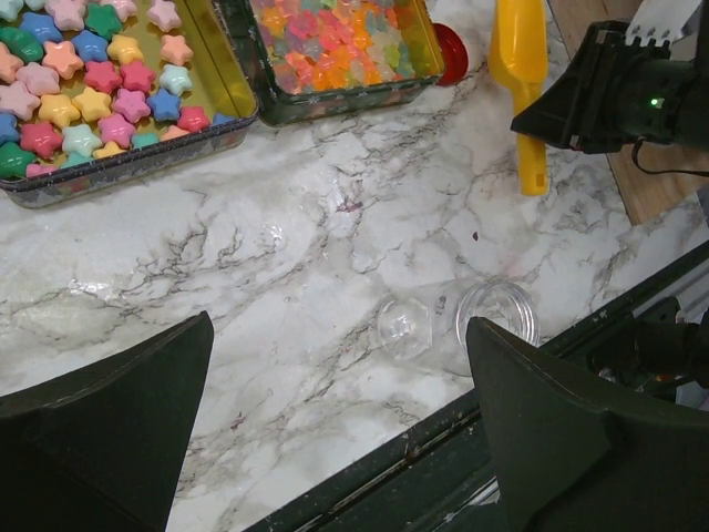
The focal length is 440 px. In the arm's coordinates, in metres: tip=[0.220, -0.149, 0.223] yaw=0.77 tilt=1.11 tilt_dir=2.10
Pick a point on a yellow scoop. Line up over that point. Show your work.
Yellow scoop: at (521, 67)
Going straight down, the gripper lands at: (232, 341)
Gap right in the image ≈ 0.256 m
Gap up in the image ≈ 0.273 m
Image right, in the arm's axes = (cos(yaw), sin(yaw)) = (cos(0.77), sin(0.77)) = (0.718, 0.696)
Image up, in the arm's axes = (-sin(yaw), cos(yaw)) = (-0.696, 0.718)
Move = gap right * image right + gap up * image up = 0.256 * (0.718, 0.696) + 0.273 * (-0.696, 0.718) = (-0.006, 0.374) m
Target = tip + move = (0.220, -0.149) + (-0.006, 0.374) = (0.214, 0.225) m
Length of the move = sqrt((-0.006)^2 + 0.374^2) = 0.374 m
Lined up to begin with (within 0.02 m)? 0.374 >= 0.02, so no
